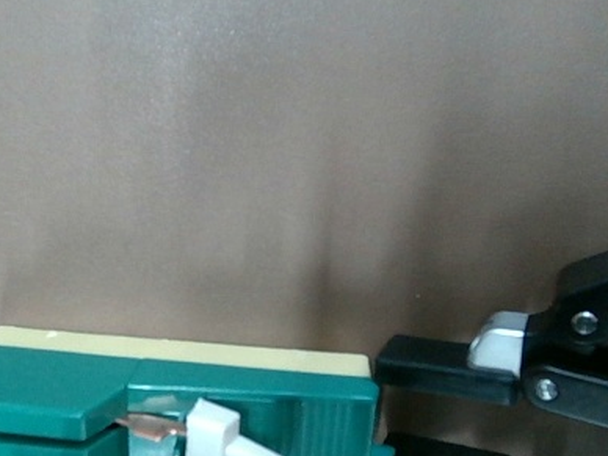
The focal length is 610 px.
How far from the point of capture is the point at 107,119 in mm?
172

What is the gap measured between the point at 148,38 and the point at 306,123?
0.049 metres

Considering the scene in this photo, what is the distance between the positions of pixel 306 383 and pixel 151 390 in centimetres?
4.1

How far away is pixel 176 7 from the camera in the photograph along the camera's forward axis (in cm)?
16.6

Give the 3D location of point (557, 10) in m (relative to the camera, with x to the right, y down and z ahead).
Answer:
(0.063, -0.054, 0.165)

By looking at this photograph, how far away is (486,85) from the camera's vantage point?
0.169m

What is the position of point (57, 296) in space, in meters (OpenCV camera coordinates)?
(-0.077, 0.021, 0.182)

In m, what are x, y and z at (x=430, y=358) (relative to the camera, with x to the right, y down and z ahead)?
(0.033, 0.035, 0.163)

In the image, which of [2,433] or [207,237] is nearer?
[2,433]

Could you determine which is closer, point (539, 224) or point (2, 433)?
point (2, 433)

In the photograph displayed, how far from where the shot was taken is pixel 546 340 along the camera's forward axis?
14.7 cm

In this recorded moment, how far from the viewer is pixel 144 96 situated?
6.72 inches

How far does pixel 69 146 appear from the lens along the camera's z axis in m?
0.174

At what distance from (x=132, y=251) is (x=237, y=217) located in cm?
3.4

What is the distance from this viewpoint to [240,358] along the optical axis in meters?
0.172

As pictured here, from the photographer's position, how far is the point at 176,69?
16.9cm

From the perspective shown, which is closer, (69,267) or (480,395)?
(480,395)

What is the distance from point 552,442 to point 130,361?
0.131 m

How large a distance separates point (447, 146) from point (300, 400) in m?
0.079

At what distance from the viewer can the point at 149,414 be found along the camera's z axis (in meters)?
0.154

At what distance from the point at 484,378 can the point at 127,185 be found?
4.38 inches
